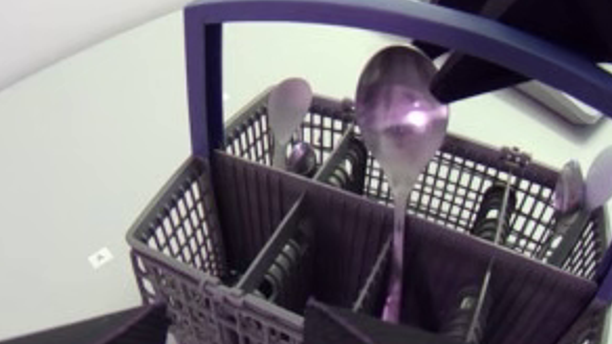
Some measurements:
which is nearer, point (575, 179) or point (223, 275)
point (575, 179)

So how far away from us is point (315, 267) in this picture?
about 26.3cm

Which one is more distant from the lens: point (397, 242) or point (24, 175)?
point (24, 175)

Range to point (210, 32)?
about 20.5cm

